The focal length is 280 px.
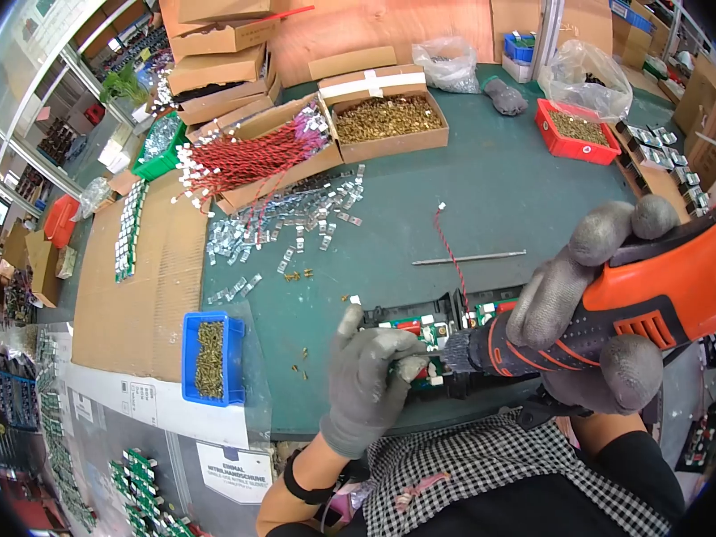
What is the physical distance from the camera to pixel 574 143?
39.1 cm

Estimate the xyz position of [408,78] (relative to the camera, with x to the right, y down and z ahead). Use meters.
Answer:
(0.100, -0.361, 0.430)

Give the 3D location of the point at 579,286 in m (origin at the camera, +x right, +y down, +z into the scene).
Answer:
(0.097, 0.009, 0.092)

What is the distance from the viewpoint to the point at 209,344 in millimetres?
397

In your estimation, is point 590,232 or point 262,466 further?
point 262,466

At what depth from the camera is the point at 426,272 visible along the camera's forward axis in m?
0.40

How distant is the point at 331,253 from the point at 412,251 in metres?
0.13

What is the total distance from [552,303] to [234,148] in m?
0.49

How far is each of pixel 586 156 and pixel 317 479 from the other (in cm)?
73.1

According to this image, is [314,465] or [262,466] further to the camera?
[262,466]

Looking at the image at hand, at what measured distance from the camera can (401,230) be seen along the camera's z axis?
0.43 m

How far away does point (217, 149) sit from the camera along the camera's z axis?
1.328 feet

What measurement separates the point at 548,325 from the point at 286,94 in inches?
31.00

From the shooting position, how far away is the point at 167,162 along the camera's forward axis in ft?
1.82

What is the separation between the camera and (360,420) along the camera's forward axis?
21.7 centimetres

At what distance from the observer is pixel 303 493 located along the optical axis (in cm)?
23.4

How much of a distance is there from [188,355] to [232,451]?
0.18 m

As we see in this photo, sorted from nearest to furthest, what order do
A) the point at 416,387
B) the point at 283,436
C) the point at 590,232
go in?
the point at 590,232, the point at 416,387, the point at 283,436

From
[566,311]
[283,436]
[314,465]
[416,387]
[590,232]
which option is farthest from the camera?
[283,436]

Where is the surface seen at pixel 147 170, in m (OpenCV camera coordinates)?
(-0.588, -0.271, 0.570)

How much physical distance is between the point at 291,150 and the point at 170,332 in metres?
0.41

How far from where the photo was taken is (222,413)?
0.37 m

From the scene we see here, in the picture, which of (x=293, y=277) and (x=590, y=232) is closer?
(x=590, y=232)
